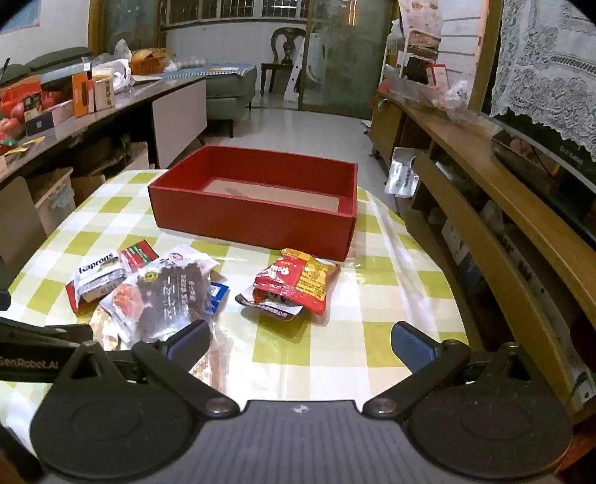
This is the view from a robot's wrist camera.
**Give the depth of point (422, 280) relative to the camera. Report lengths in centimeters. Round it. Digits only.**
37

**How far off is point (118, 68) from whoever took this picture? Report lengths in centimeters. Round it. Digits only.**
77

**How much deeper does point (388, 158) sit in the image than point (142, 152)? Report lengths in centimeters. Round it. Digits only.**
38

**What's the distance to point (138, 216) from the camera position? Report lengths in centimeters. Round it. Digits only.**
39

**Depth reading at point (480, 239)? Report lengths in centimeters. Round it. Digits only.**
40

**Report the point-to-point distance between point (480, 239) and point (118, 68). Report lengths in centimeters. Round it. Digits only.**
136

